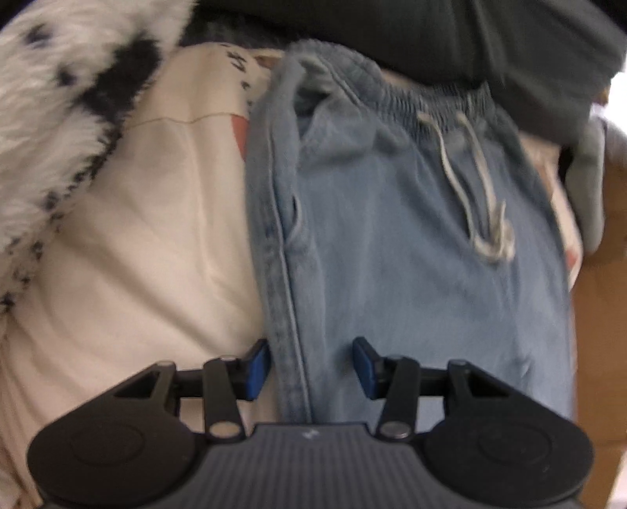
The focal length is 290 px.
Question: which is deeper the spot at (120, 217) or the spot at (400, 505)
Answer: spot at (120, 217)

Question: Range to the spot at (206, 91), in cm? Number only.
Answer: 15.8

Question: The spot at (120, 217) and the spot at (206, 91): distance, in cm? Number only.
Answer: 10.0

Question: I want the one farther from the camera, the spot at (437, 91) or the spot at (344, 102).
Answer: spot at (437, 91)

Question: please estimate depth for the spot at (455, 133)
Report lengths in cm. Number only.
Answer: 25.6

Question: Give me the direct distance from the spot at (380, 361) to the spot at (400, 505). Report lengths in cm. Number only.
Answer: 6.7

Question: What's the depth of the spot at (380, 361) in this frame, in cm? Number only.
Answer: 10.0

